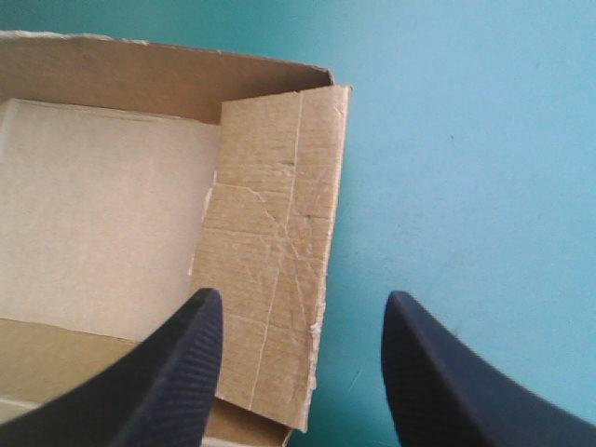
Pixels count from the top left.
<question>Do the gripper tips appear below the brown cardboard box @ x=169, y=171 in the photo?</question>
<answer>yes</answer>
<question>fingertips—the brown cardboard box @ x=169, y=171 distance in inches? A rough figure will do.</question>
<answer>10 inches</answer>
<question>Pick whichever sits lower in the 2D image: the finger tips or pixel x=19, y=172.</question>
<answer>the finger tips</answer>
